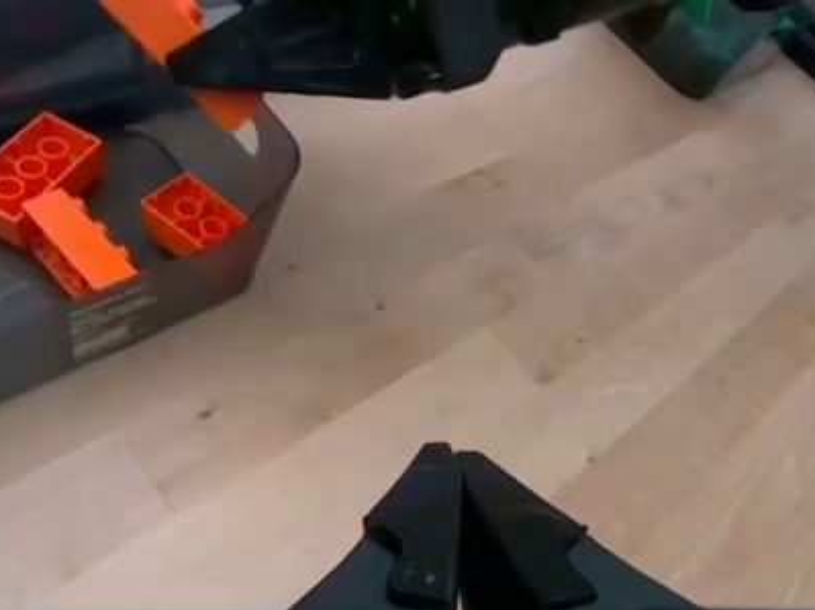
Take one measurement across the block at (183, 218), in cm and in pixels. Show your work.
Real size ≈ 3.8 cm
Opposite edges: (155, 239), (217, 195)
Apparent size = √((217 - 155)² + (239 - 195)²) = 76 px
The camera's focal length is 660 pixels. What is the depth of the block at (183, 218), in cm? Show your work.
Distance = focal length · real size / apparent size = 660 · 3.8 / 76 = 33.0 cm
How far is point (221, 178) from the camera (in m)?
0.35
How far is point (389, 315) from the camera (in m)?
0.36
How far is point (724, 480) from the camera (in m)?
0.38
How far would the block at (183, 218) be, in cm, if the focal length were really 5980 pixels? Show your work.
Distance = focal length · real size / apparent size = 5980 · 3.8 / 76 = 299.0 cm
